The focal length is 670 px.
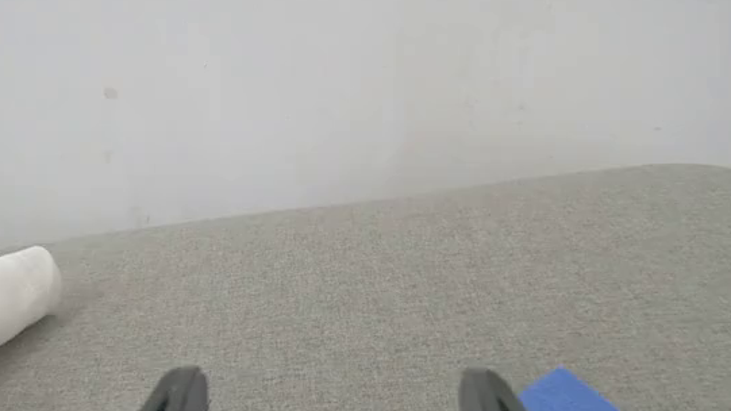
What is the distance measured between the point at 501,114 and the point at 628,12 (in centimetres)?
11.6

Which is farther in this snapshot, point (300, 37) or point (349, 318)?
point (300, 37)

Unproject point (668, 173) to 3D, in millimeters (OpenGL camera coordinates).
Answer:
(197, 19, -452)

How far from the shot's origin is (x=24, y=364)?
0.962 ft

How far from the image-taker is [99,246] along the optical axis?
1.320 ft

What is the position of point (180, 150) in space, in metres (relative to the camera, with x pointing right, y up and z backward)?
(-0.151, 0.043, -0.545)

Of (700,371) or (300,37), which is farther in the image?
(300,37)

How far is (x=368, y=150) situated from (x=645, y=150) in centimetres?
24.1

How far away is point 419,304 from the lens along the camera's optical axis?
1.049 feet

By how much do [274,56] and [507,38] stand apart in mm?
176

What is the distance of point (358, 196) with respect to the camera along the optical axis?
58.5 centimetres

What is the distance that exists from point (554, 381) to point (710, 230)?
0.174 metres

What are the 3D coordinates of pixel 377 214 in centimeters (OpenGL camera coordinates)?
(0.6, -0.6, -41.6)

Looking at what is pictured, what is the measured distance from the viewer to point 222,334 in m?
0.304

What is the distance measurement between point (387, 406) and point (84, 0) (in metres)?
0.375

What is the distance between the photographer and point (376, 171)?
1.889 ft

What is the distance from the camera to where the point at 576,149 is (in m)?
0.591

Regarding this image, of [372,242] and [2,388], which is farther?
[372,242]

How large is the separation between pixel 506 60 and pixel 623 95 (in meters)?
0.107

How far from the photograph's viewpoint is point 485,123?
568 mm

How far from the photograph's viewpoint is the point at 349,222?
410 millimetres

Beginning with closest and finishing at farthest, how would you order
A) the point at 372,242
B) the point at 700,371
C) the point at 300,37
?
the point at 700,371
the point at 372,242
the point at 300,37

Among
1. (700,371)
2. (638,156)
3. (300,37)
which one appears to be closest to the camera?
(700,371)
